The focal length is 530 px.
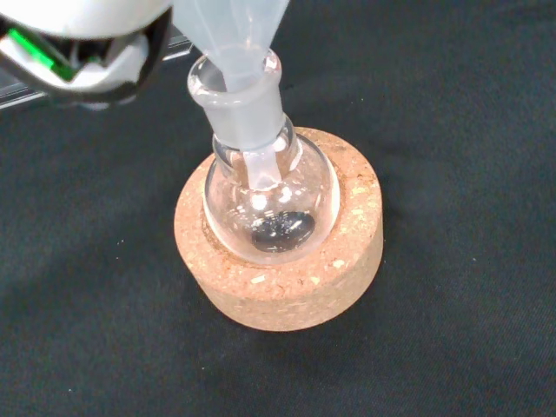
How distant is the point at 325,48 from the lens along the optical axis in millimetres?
289

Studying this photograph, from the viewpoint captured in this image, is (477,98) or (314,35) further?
(314,35)

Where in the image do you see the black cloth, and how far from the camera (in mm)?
[452, 104], 249 mm

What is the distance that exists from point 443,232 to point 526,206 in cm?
3.4

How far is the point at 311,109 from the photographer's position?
0.866ft

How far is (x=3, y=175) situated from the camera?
276 mm

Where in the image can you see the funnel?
(233, 39)

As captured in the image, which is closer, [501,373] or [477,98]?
[501,373]

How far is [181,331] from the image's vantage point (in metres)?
0.206

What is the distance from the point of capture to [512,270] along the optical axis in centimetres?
19.7

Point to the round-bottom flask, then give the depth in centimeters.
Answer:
(271,195), 17.5 centimeters

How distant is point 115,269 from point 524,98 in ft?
0.647

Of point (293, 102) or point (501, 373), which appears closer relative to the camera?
point (501, 373)

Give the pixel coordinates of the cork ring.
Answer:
(282, 285)

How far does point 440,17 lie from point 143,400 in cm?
23.8

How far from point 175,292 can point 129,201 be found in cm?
5.7

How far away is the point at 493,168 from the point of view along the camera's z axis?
224 mm

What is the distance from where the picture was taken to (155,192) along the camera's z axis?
0.821 feet

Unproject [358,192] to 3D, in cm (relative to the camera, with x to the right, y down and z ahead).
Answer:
(2.8, -0.6, 19.2)

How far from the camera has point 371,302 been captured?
0.652ft

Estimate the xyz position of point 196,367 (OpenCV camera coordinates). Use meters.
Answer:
(-0.031, 0.058, 0.196)
